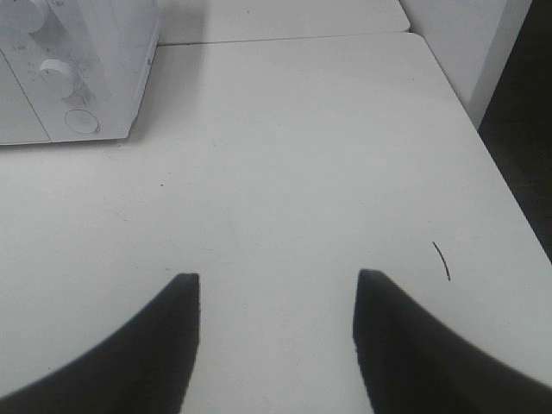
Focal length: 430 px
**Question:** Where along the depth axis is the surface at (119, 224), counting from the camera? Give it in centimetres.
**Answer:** 45.2

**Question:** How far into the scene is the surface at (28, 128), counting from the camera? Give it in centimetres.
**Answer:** 49.9

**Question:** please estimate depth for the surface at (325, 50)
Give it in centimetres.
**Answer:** 66.5

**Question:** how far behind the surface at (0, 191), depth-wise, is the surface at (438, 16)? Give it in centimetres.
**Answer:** 13.9

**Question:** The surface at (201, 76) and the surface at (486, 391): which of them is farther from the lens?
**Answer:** surface at (201, 76)

